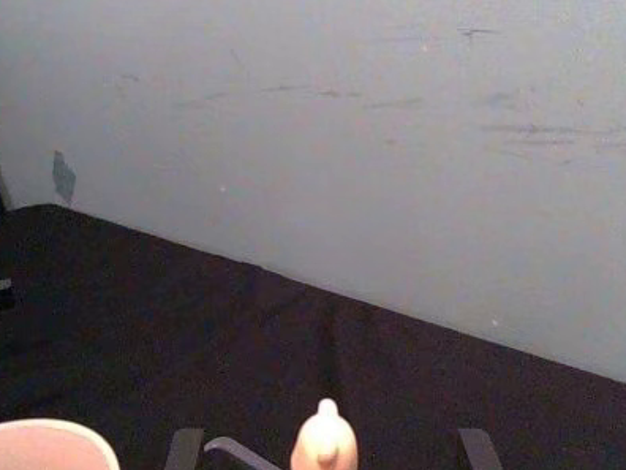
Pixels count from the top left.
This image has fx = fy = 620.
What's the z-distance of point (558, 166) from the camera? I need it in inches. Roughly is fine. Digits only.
15

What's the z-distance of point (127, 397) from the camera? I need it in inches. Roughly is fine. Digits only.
18

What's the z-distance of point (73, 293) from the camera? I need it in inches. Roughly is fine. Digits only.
24

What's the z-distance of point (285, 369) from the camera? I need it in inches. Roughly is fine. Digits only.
18

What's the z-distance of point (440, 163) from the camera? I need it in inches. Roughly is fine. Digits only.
17

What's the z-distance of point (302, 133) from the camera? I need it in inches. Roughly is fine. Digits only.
20

